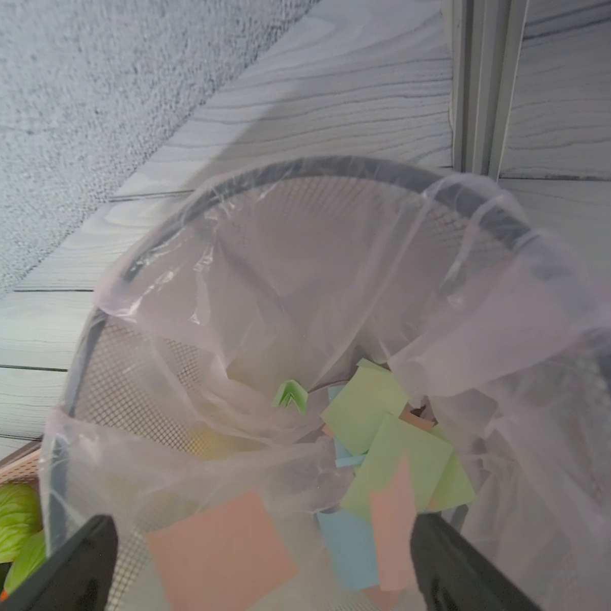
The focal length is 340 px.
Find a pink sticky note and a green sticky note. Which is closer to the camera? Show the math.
Pink sticky note: at (222, 558), depth ≈ 19.9 cm
Green sticky note: at (371, 397), depth ≈ 28.9 cm
Comparison: 19.9 < 28.9
Closer: pink sticky note
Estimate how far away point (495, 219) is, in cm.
11.8
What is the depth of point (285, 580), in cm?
20.4
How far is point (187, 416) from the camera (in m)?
0.249
